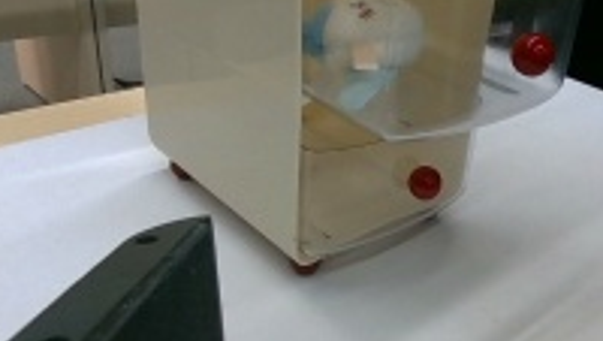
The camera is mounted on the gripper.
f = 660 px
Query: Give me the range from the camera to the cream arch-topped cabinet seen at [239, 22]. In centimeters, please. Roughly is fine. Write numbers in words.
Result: Thirty-two centimetres.
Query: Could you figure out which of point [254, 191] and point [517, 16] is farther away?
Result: Point [254, 191].
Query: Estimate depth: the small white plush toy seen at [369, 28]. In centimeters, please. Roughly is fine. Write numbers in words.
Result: Twenty-five centimetres.
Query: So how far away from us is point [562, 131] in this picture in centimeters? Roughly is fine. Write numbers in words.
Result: Fifty-four centimetres.
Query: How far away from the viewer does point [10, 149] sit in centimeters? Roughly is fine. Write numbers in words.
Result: Forty-seven centimetres.
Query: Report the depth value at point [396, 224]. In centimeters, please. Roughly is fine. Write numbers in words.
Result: Thirty-six centimetres.
